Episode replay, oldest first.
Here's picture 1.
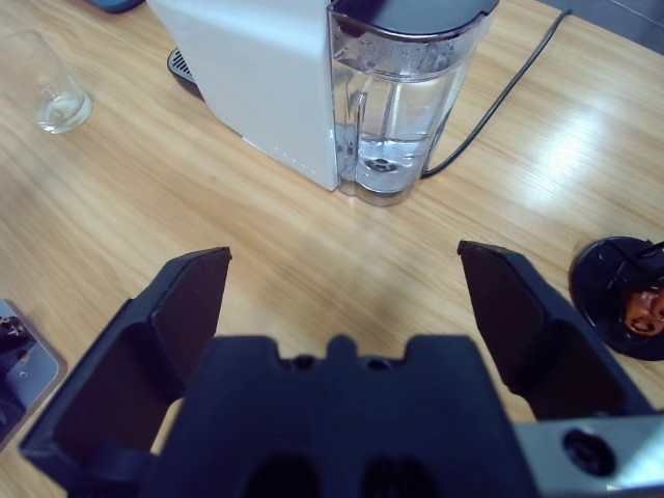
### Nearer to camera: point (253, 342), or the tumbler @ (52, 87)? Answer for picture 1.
point (253, 342)

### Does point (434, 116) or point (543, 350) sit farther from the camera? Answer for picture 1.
point (434, 116)

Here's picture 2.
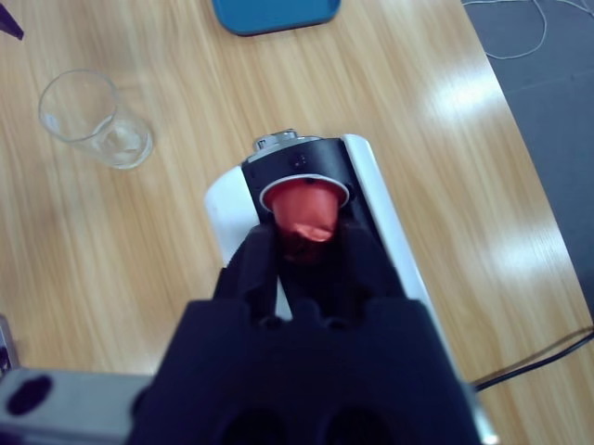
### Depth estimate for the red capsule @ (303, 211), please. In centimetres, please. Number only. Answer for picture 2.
10.5

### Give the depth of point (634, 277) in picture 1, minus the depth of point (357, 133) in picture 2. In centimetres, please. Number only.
-10.2

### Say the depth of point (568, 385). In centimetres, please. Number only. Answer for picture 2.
35.7

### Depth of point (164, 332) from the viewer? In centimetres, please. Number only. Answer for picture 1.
7.5

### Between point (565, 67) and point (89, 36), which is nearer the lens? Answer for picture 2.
point (89, 36)

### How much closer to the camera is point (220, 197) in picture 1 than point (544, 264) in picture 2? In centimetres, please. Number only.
5.4

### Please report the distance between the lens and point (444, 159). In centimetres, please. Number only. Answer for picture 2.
37.3

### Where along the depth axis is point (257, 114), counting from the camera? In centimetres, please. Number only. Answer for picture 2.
35.2

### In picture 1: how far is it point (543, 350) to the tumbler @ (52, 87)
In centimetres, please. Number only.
48.7

